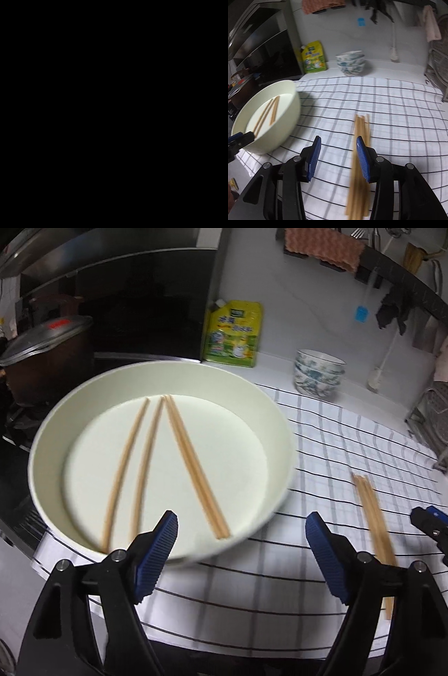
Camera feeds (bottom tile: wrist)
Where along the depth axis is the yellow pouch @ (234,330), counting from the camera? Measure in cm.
46.8 centimetres.
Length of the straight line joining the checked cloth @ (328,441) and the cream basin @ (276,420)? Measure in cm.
Close to 16.2 centimetres.
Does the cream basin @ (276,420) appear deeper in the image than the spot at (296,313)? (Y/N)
N.
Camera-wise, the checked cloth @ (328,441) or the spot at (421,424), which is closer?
That's the checked cloth @ (328,441).
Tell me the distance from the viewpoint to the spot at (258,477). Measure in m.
About 0.240 metres.
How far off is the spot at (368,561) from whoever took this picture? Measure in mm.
The camera is 61 millimetres from the spot at (368,561).
